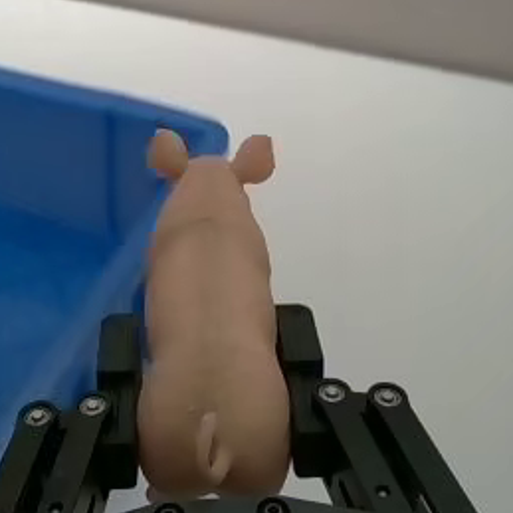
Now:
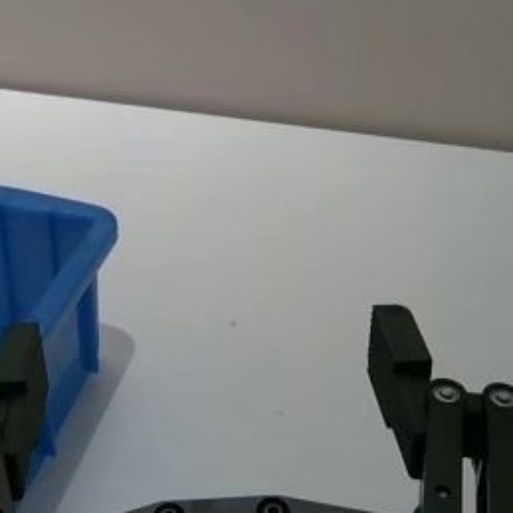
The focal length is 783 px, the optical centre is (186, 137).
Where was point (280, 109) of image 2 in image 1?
[383, 42]
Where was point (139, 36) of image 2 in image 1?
out of view
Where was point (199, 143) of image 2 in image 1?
[298, 70]
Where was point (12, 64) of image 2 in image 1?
out of view
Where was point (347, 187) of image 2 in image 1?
[452, 126]
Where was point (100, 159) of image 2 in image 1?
[197, 78]
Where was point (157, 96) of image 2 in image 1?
[256, 18]
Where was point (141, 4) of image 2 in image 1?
out of view
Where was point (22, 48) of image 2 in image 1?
out of view
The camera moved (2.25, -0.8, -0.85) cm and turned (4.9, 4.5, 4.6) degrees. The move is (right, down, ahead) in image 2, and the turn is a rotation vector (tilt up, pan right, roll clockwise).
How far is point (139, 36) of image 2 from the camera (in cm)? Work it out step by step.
In image 1: out of view, so can't triangulate
Depth by eye: about 55.7 cm
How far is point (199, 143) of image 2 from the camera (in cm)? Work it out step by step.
In image 1: (298, 70)
Lens distortion: small
Corrected for the turn = (298, 70) rotated by (-4.9, -4.5, -4.6) degrees = (233, 131)
Disparity in x = 233 - 199 = 34 px
Pixels from centre = 233 - 186 = 47 px
Depth = (focal length * move right - pixels from centre * move ahead) / disparity = (783 * 2.25 - 47 * (-0.85)) / 34 = (1761.75 - (-39.95)) / 34 = 1801.7 / 34 = 53.0 cm
